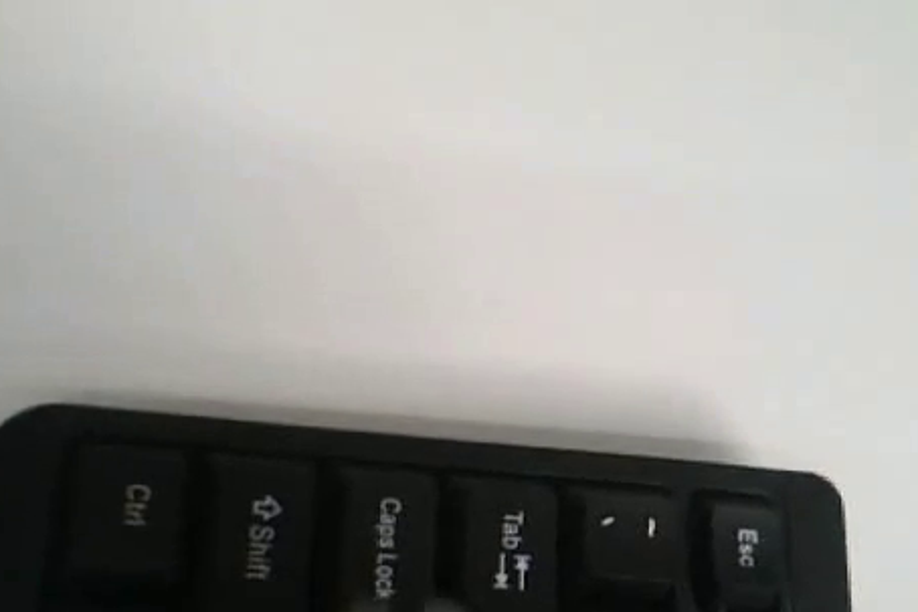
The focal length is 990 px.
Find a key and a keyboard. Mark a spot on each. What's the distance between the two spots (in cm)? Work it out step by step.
Key: pixel (130, 489), depth ≈ 14.6 cm
Keyboard: pixel (146, 570), depth ≈ 14.2 cm
Offset in the image plane ≈ 1.2 cm
Depth offset = 14.6 - 14.2 = 0.4 cm
Straight-line distance = sqrt(offset in the image plane^2 + depth offset^2) = sqrt(1.2^2 + 0.4^2) = 1.3 cm
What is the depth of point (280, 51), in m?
0.19
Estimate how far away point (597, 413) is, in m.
0.18
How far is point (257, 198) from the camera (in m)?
0.18
